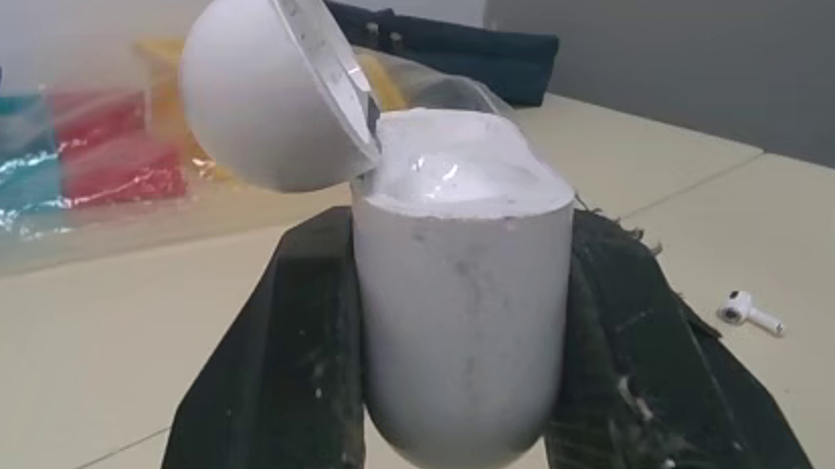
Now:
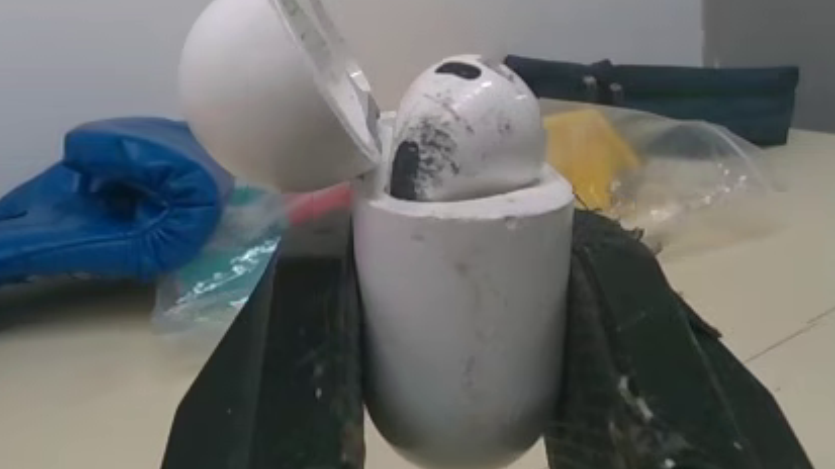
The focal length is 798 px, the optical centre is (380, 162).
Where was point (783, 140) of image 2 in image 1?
[538, 102]
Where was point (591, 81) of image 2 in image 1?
[374, 28]
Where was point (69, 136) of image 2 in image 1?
out of view
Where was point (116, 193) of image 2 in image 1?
out of view
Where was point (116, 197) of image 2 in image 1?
out of view
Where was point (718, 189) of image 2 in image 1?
hidden
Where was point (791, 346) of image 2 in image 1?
hidden
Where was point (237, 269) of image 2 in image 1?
out of view
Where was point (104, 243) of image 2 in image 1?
out of view
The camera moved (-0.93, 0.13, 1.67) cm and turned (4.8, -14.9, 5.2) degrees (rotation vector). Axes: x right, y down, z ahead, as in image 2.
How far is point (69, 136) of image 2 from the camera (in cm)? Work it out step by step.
Same point in image 1: out of view, so can't triangulate
Estimated depth ≈ 45.9 cm
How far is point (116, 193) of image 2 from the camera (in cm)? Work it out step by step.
Same point in image 1: out of view, so can't triangulate
Estimated depth ≈ 49.5 cm
